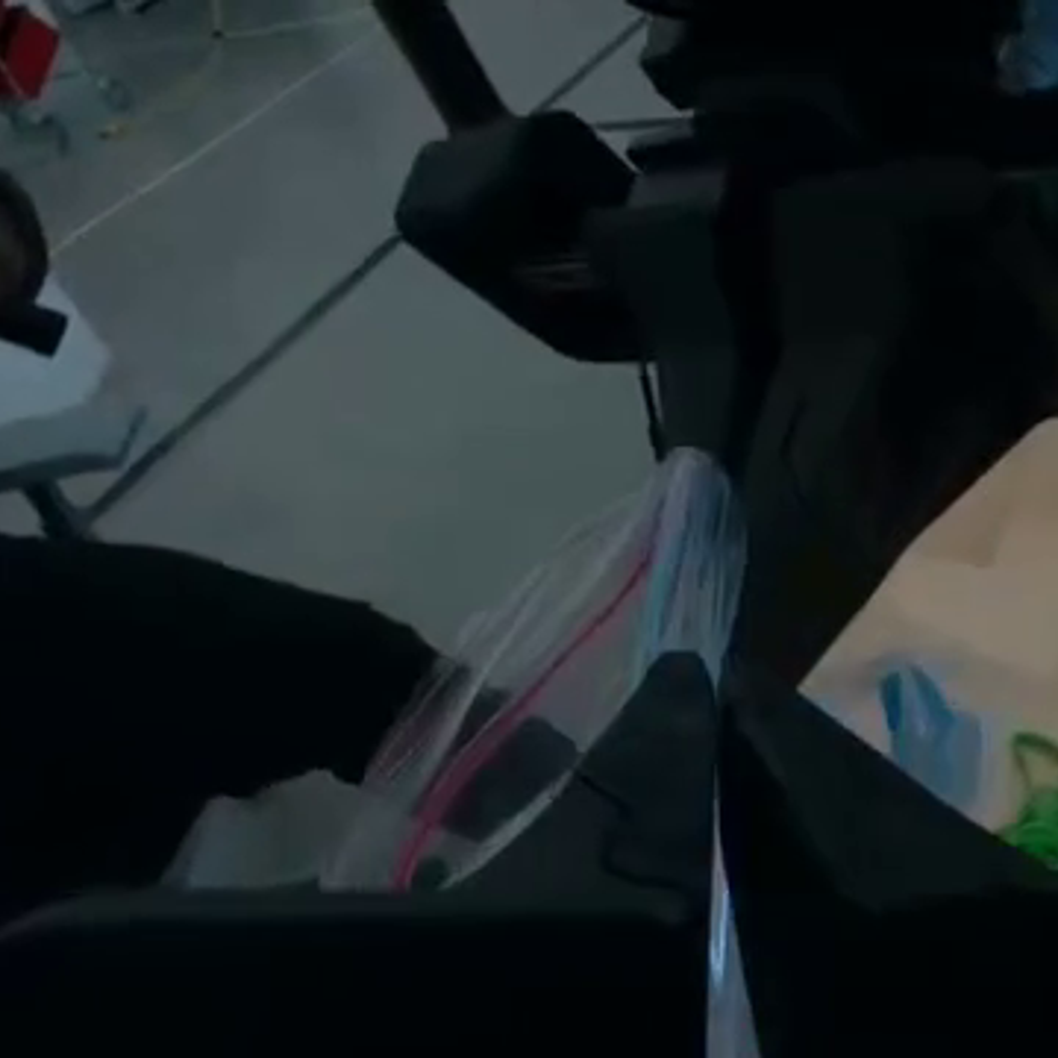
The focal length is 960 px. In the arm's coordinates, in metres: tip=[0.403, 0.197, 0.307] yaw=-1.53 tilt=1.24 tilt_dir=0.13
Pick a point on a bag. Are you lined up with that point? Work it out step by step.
Bag: at (630, 601)
Spot straight below the gripper: below the picture
Error right in the picture ~ -0.007 m
Error up in the picture ~ 0.015 m
Picture right, in the arm's axes = (cos(yaw), sin(yaw)) = (cos(-1.53), sin(-1.53)) = (0.041, -0.999)
Picture up, in the arm's axes = (-sin(yaw), cos(yaw)) = (0.999, 0.041)
Move = error right * picture right + error up * picture up = -0.007 * (0.041, -0.999) + 0.015 * (0.999, 0.041) = (0.015, 0.008) m
Target = tip + move = (0.403, 0.197) + (0.015, 0.008) = (0.418, 0.205) m
Length of the move = sqrt(0.015**2 + 0.008**2) = 0.017 m
Lined up (within 0.02 m)? 0.017 < 0.02, so yes
